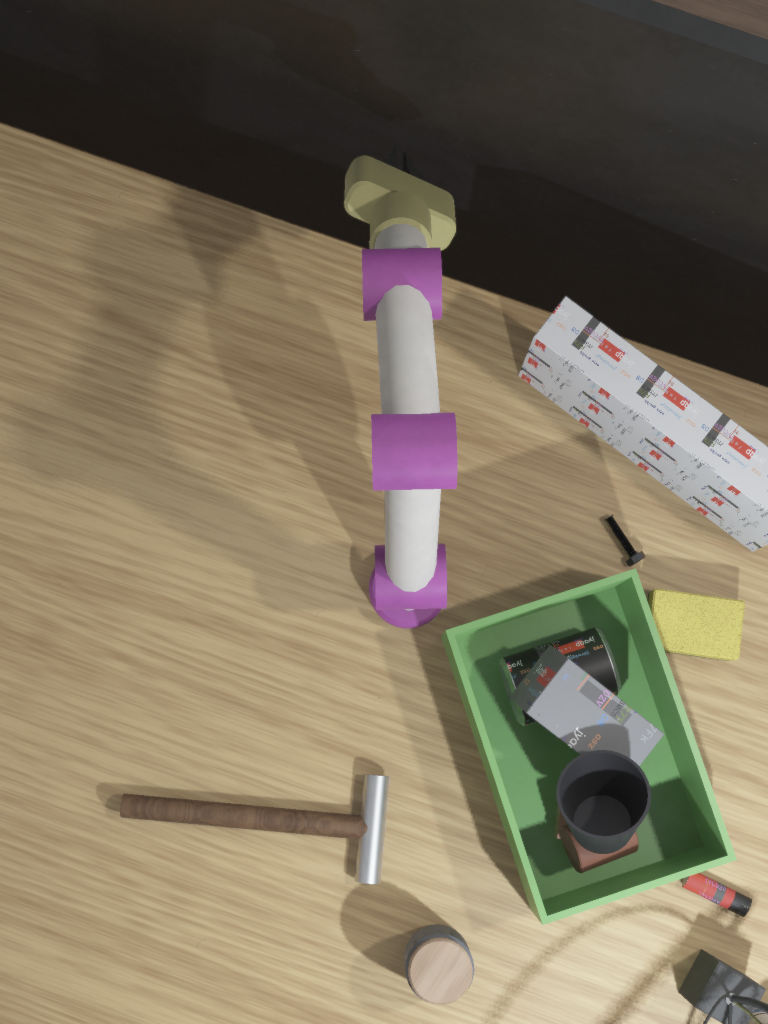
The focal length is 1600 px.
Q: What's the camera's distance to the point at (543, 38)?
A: Maybe 1.35 metres.
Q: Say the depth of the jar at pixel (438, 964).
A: 1.57 metres.
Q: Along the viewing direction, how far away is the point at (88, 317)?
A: 1.75 metres.
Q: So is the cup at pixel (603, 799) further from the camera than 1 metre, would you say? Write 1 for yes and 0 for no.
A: 1
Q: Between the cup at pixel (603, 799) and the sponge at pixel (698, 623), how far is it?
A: About 0.22 metres.
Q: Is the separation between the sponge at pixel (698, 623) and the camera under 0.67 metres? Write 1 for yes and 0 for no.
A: 0
